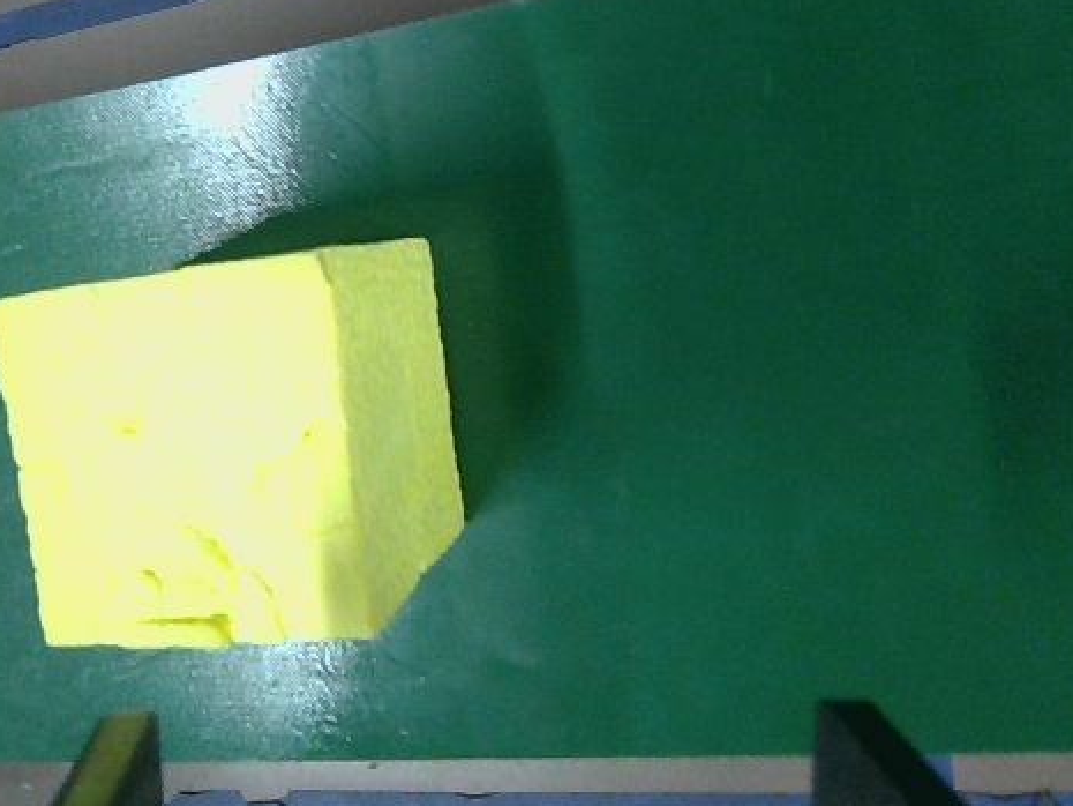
Q1. How wide does the block measure?
A. 16.2 centimetres B. 66.9 centimetres C. 8.0 centimetres D. 32.9 centimetres
A1. C. 8.0 centimetres

